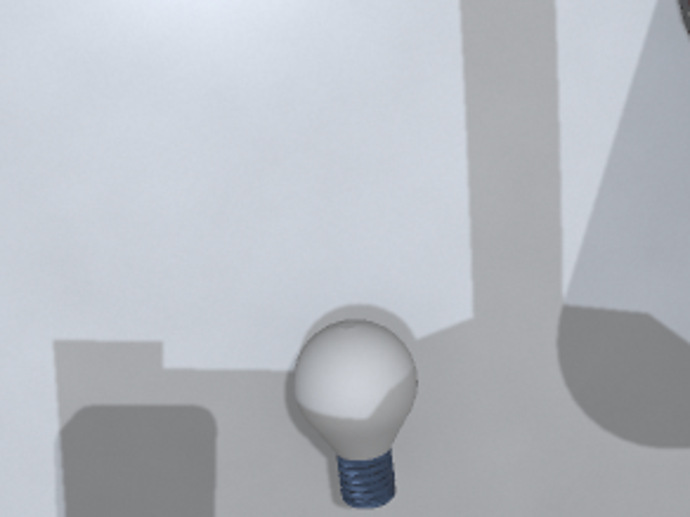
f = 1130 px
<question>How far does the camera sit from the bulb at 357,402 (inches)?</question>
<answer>8.6 inches</answer>
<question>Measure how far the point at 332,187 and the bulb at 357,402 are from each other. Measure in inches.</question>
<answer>1.7 inches</answer>
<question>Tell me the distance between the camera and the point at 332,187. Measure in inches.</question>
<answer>9.1 inches</answer>
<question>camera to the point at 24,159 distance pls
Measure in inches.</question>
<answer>8.9 inches</answer>
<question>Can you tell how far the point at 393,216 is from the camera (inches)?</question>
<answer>9.2 inches</answer>
